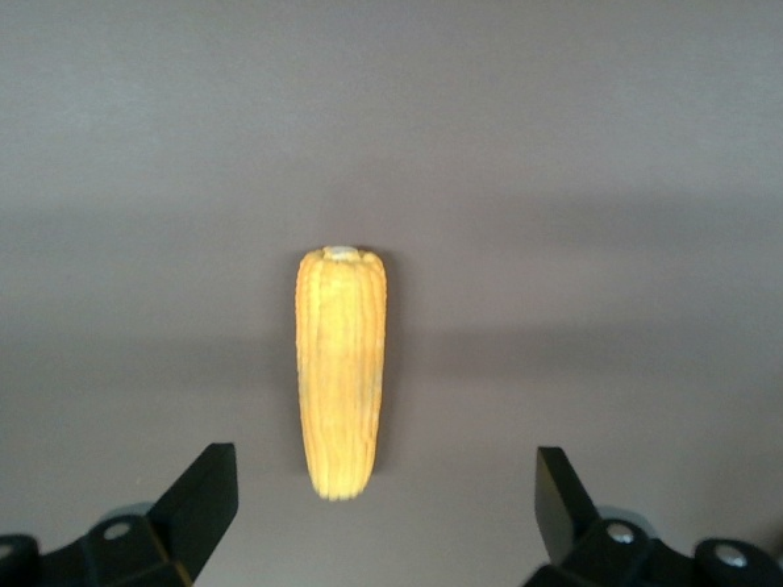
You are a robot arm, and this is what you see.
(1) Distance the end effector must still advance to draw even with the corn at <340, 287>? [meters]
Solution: 0.114
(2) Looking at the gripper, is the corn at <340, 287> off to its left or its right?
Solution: left
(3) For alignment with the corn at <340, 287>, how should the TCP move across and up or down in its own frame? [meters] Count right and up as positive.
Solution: [-0.033, 0.039]
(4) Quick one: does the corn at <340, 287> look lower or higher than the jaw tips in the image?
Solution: higher
